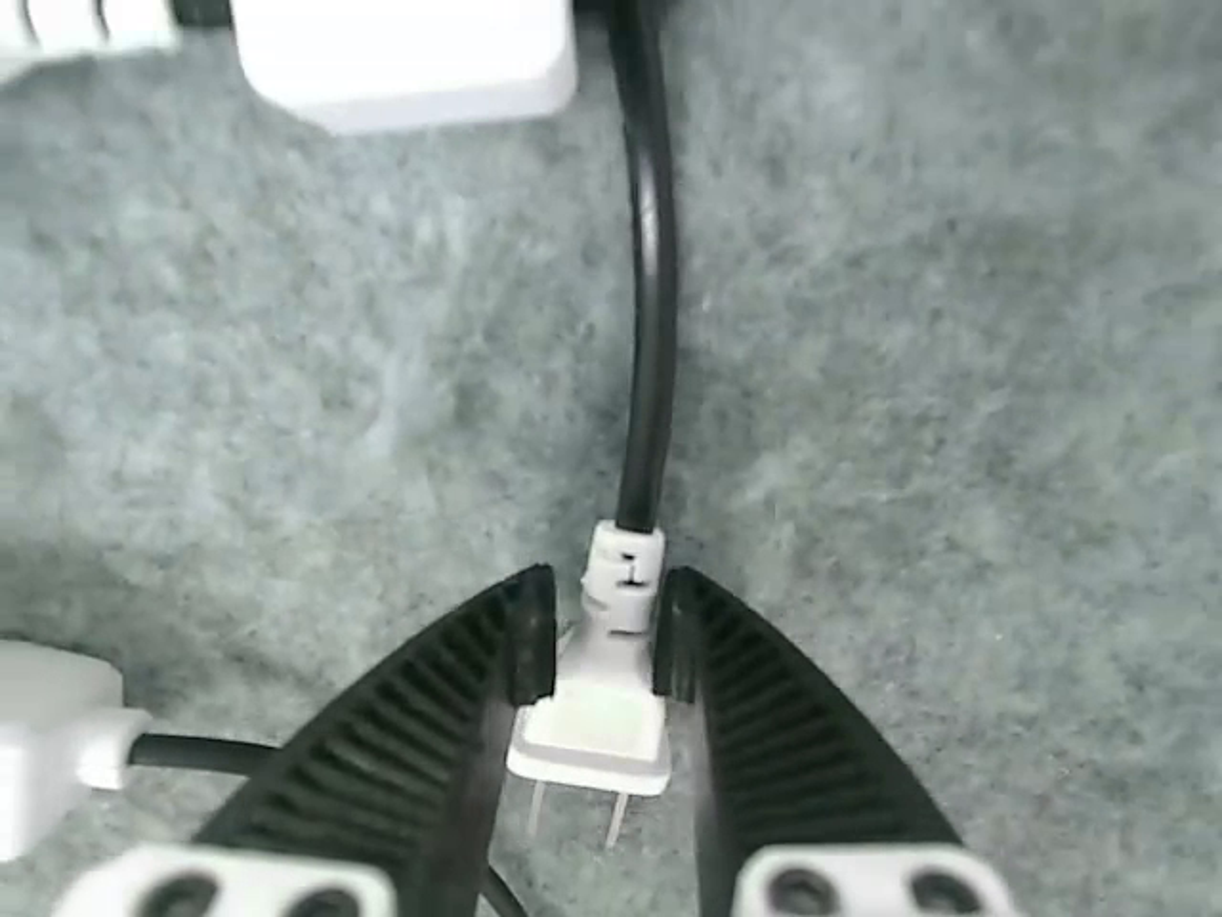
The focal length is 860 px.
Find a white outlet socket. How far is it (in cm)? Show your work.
Pixel: (403, 54)
Opposite edges: (243, 67), (575, 67)
Size in pixels = 575 - 243 = 332 px
Real size ~ 3.1 cm
Distance from the camera = focal length * real size / size in pixels = 860 * 3.1 / 332 = 8.0 cm
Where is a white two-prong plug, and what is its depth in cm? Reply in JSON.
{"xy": [596, 702], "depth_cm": 12.2}
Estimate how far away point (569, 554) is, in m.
0.12
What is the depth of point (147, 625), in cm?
12.8
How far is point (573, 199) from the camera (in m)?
0.11
